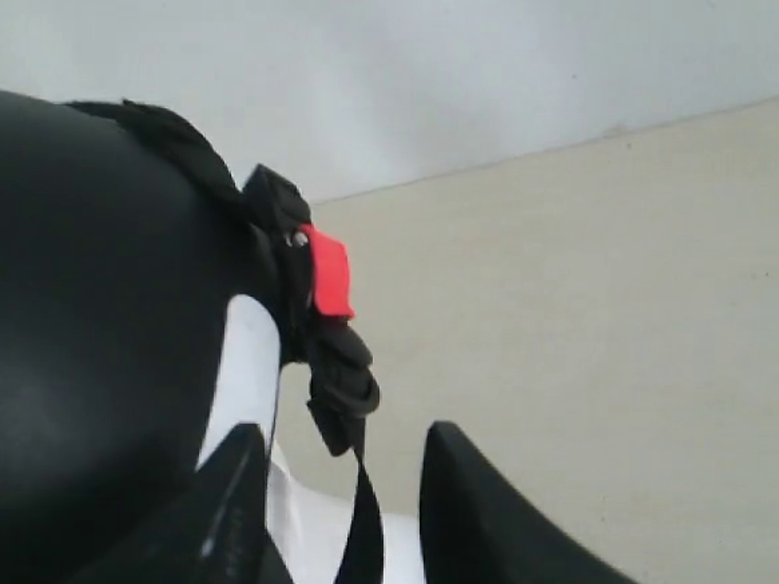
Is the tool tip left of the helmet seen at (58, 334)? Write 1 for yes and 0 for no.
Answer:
0
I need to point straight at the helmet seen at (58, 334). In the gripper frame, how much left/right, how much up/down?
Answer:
left 0.051 m, up 0.024 m
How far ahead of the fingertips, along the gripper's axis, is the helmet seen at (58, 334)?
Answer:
approximately 0.007 m
